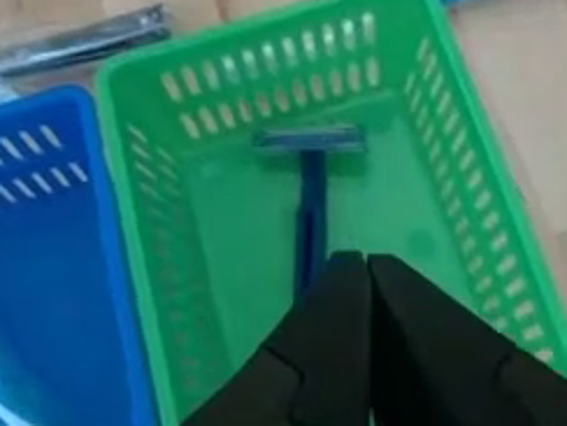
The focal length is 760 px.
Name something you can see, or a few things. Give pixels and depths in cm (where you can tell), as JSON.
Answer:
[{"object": "razor", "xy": [310, 185], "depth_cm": 27.2}, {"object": "green basket", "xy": [465, 285]}]

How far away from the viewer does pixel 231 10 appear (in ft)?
1.004

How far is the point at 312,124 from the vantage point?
0.280 metres

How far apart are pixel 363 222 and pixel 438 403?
0.203m

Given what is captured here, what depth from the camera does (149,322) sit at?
215 millimetres

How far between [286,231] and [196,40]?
7.7cm

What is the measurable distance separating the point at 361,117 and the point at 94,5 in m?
0.125

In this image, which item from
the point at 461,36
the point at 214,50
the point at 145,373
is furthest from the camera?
the point at 461,36

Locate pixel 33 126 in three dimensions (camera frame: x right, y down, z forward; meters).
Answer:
(-0.082, -0.029, 0.248)

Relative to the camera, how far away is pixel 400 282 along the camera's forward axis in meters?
0.095

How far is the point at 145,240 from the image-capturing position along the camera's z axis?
0.225 metres

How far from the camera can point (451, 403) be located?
67 millimetres

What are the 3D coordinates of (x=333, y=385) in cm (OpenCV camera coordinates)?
(0.5, 1.5, 6.9)

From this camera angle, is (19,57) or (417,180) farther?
(19,57)

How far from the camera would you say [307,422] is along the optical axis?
0.063 m

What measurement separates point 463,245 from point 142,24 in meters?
0.152

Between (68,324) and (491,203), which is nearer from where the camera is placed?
(491,203)

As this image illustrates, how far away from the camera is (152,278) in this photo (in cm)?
22.0
